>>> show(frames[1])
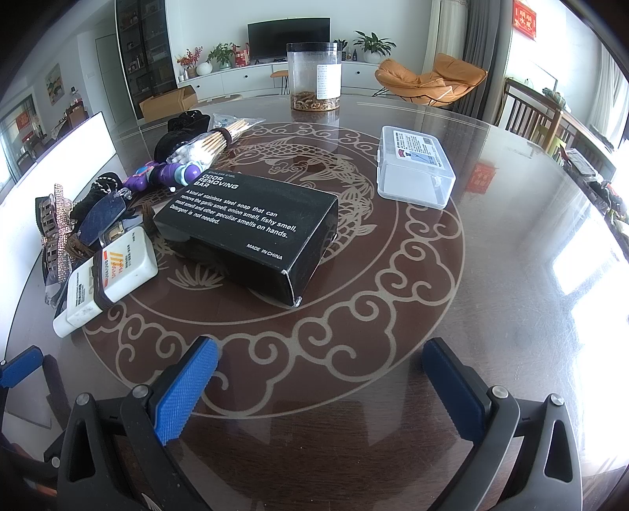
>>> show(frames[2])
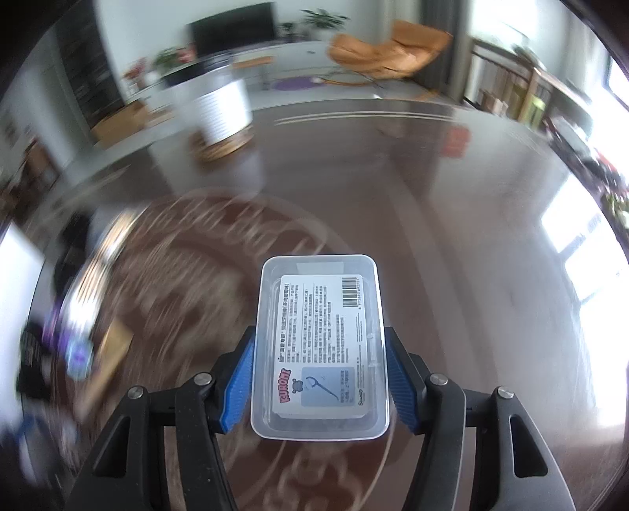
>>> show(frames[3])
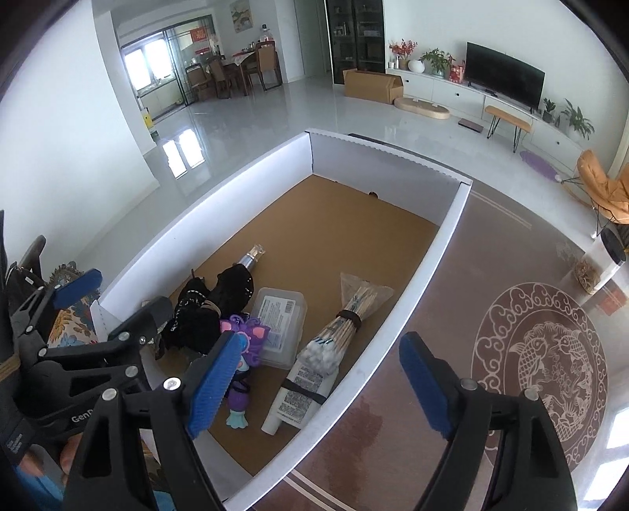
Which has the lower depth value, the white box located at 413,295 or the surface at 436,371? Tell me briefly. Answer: Should be the surface at 436,371.
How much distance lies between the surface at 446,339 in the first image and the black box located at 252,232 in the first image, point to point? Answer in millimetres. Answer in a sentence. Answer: It's about 116 millimeters.
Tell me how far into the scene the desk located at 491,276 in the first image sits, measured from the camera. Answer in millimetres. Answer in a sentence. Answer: I'd say 139 millimeters.
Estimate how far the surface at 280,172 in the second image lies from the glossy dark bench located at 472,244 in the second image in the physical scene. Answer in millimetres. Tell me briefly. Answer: Around 179 millimeters.
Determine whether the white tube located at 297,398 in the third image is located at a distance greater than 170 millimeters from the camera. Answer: yes
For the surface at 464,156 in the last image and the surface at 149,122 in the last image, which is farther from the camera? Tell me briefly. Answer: Probably the surface at 149,122 in the last image.
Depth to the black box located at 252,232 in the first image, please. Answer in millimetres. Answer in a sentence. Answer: The camera is 112 millimeters from the black box located at 252,232 in the first image.
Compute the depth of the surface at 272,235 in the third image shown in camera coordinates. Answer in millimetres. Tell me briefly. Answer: Depth: 400 millimeters.
